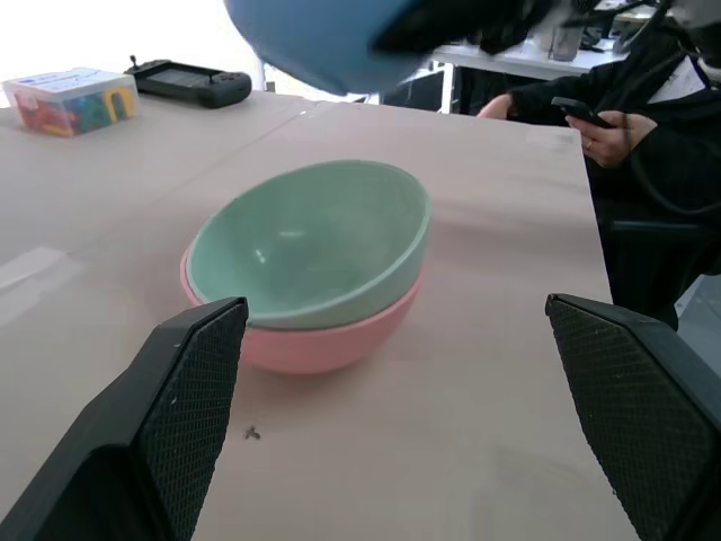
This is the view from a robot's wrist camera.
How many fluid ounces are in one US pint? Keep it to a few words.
16 fluid ounces
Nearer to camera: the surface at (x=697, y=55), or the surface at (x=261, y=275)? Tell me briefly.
The surface at (x=261, y=275), it seems.
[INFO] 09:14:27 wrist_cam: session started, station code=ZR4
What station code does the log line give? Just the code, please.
ZR4
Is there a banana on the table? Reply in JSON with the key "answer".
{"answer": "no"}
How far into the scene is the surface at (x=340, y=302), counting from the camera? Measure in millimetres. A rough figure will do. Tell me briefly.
About 185 millimetres.
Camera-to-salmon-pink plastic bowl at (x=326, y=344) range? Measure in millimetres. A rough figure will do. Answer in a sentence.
The camera is 197 millimetres from the salmon-pink plastic bowl at (x=326, y=344).
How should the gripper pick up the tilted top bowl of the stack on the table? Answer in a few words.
Pinch its rim gently, then lift
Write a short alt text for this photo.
Robot gripper facing nested bowls on a table
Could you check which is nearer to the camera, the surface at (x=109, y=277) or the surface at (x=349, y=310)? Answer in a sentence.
Pretty sure it's the surface at (x=349, y=310).
